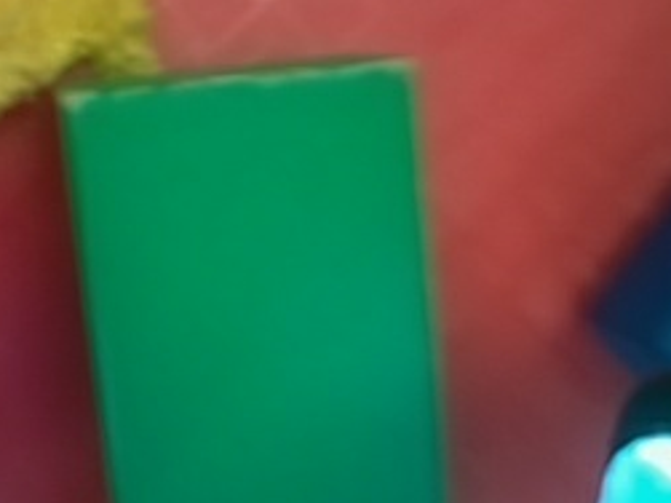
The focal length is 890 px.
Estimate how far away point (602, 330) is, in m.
0.092
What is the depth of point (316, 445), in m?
0.074
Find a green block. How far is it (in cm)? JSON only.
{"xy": [249, 204], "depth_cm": 7.2}
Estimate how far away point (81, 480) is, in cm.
8.2
